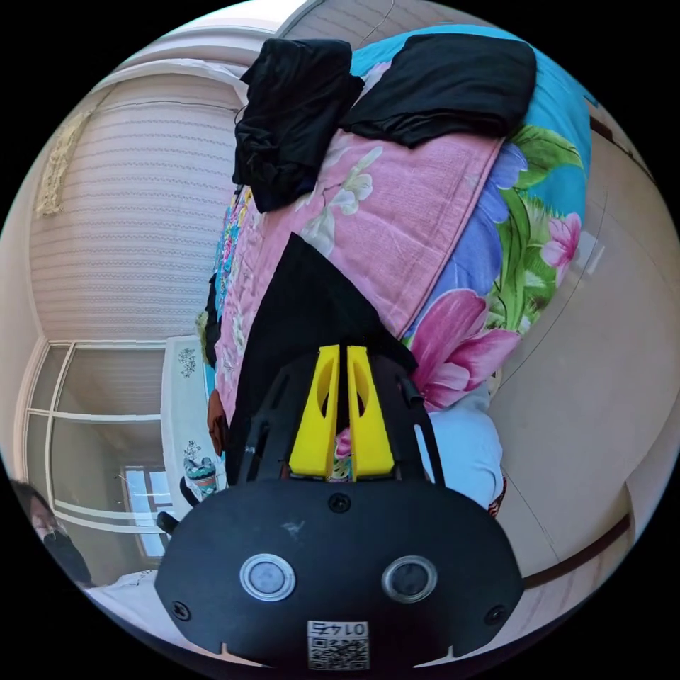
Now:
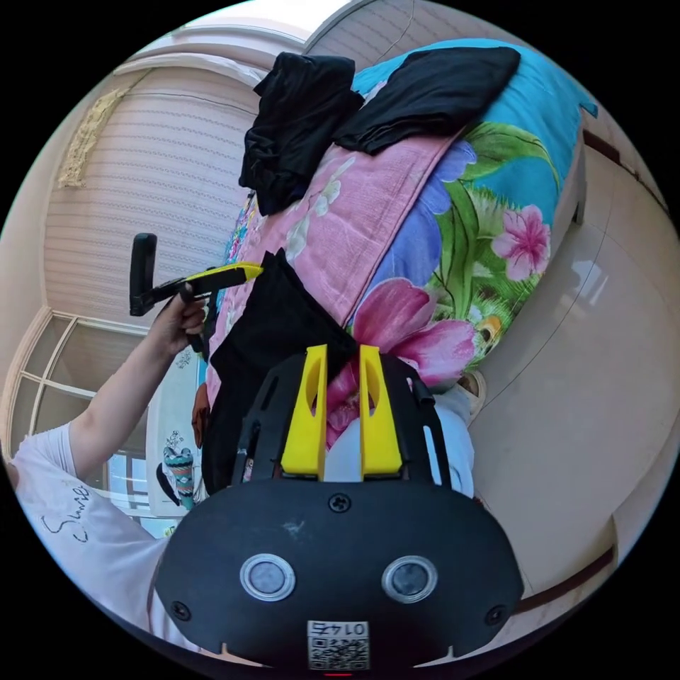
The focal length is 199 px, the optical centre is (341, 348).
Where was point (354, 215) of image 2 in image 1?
[401, 217]
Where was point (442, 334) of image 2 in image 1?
[493, 344]
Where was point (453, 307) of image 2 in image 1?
[505, 316]
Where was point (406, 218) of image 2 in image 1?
[466, 226]
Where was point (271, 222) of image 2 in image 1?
[275, 219]
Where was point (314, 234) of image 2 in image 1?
[345, 234]
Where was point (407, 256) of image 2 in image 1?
[471, 267]
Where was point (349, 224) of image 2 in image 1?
[395, 227]
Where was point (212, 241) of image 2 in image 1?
[202, 243]
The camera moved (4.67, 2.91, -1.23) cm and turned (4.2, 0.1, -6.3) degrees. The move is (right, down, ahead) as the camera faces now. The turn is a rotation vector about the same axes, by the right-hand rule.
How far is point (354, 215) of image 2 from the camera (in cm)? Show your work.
Same point in image 1: (401, 217)
Lens distortion: too large to triangulate
Depth ≈ 15.5 cm
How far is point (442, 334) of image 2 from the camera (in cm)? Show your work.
Same point in image 1: (493, 344)
Lens distortion: too large to triangulate
Depth ≈ 15.3 cm
